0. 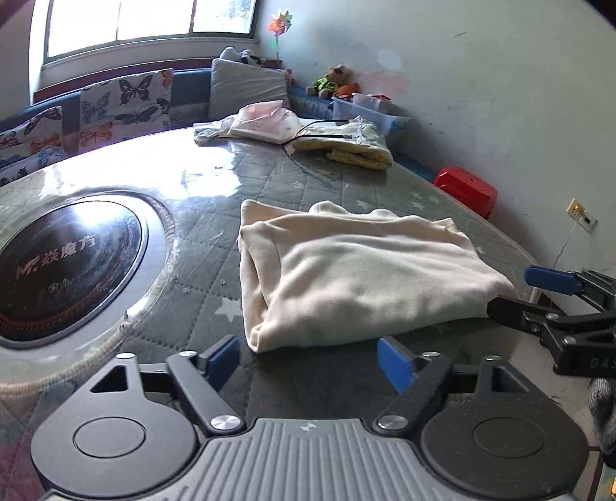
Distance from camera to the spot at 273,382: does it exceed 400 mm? no
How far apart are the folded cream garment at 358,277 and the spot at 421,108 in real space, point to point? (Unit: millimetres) 1667
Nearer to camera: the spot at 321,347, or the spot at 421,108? spot at 321,347
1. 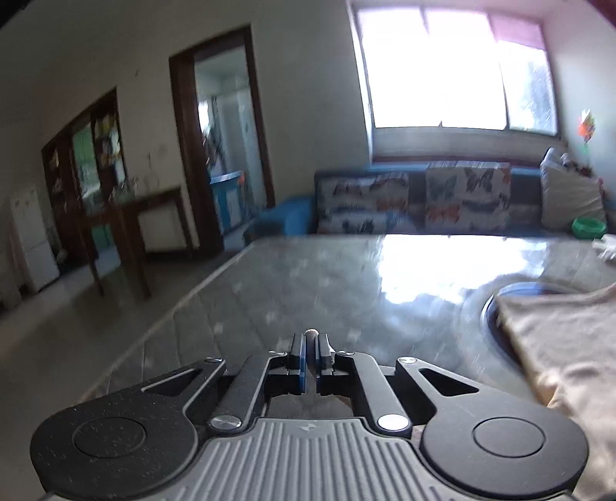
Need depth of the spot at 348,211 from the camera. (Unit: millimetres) 1792
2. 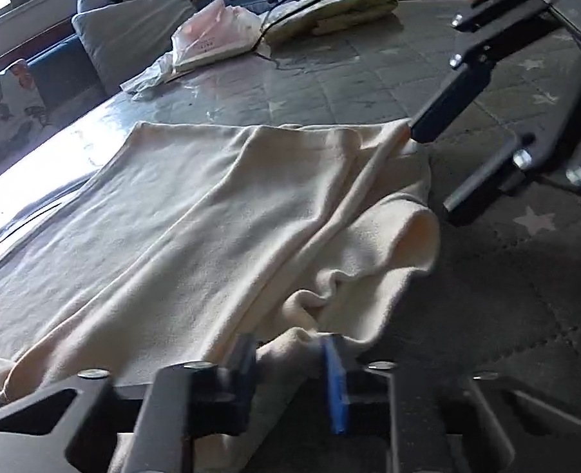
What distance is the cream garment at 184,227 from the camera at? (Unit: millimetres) 272
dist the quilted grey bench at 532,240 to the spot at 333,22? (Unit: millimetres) 473
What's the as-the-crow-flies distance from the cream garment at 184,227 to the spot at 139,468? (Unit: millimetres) 216
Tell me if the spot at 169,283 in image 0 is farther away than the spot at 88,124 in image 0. no
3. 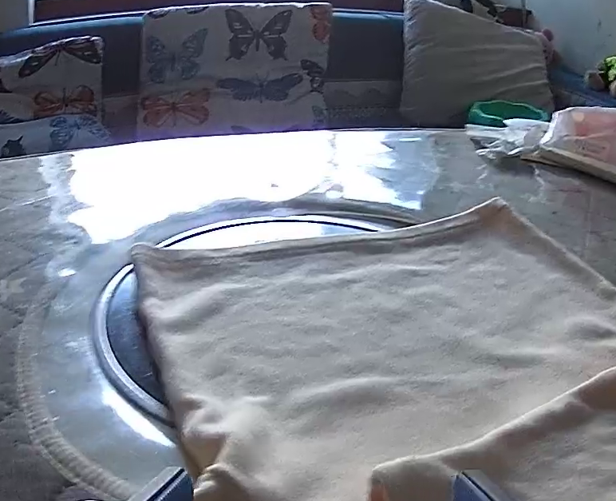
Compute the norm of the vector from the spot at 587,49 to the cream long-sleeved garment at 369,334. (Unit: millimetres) 2368
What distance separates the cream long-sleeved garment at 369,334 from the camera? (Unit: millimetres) 312
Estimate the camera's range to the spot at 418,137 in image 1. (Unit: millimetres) 2265
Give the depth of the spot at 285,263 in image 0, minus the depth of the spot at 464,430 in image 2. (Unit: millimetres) 151
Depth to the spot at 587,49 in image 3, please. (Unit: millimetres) 2189
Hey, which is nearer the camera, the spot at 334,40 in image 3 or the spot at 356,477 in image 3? spot at 356,477 in image 3
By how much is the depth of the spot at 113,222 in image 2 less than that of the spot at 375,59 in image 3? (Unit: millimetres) 1694
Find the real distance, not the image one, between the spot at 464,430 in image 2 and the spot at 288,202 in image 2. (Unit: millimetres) 197
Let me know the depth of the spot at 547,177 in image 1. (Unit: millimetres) 1415
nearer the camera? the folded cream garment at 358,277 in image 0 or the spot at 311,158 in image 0 folded cream garment at 358,277 in image 0
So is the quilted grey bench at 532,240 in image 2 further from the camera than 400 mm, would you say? no
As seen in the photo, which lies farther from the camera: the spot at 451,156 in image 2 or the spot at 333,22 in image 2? spot at 333,22 in image 2
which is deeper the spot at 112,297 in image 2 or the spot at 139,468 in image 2 spot at 112,297 in image 2
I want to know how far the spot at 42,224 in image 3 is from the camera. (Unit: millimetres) 429
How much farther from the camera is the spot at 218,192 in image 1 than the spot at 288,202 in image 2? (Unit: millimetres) 2924
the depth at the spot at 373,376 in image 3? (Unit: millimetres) 281
